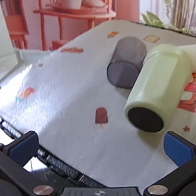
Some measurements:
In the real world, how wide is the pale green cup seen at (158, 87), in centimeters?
Probably around 7.7 centimeters.
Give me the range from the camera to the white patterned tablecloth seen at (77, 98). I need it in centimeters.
37.1 centimeters.
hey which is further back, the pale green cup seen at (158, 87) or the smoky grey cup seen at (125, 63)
I think the smoky grey cup.
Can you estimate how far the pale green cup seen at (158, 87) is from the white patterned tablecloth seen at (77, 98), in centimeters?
Around 16.3 centimeters.
